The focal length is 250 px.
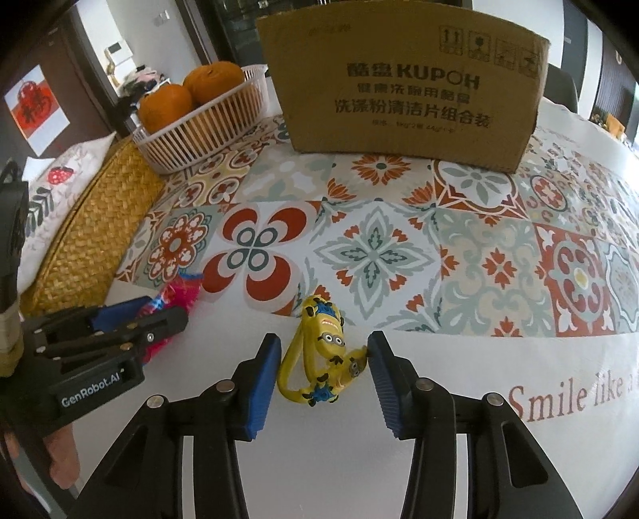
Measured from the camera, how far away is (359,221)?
0.18m

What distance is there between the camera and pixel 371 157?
215 mm

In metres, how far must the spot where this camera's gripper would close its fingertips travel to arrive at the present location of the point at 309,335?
0.02

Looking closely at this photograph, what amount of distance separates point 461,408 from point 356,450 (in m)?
0.07

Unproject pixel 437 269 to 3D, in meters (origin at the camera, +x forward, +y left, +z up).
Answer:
(0.148, -0.075, 0.004)

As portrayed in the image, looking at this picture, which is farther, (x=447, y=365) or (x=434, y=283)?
(x=434, y=283)

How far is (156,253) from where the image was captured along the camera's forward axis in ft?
0.69

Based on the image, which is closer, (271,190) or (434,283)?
(434,283)

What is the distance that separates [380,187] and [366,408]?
16.4 cm

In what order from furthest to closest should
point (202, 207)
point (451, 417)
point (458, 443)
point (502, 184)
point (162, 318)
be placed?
point (202, 207) → point (502, 184) → point (162, 318) → point (458, 443) → point (451, 417)

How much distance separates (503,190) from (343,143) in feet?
0.52

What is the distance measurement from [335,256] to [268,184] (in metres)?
0.11

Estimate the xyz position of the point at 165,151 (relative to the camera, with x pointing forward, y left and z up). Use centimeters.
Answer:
(24.2, 20.5, 16.1)

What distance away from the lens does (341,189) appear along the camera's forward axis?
19.9 cm

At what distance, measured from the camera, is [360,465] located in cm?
10.2

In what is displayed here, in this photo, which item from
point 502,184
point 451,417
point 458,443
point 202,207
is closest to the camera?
point 451,417

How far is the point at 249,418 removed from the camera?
61mm

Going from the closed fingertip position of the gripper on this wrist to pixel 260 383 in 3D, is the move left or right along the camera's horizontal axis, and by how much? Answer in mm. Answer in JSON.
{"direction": "left", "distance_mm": 23}

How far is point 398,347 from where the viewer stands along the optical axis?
5.15 inches

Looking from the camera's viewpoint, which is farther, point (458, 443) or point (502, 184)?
point (502, 184)

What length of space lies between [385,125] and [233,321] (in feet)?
0.65

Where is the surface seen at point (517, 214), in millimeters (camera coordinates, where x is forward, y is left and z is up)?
(156, -165, 51)

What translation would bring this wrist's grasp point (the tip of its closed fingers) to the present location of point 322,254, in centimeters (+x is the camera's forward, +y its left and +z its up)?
(4.1, 0.2, 5.1)

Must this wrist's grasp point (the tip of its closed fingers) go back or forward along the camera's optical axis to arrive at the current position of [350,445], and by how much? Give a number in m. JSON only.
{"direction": "back", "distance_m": 0.020}

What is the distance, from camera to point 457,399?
0.07 m

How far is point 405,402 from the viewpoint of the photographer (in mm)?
66

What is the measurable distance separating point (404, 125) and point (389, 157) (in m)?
0.04
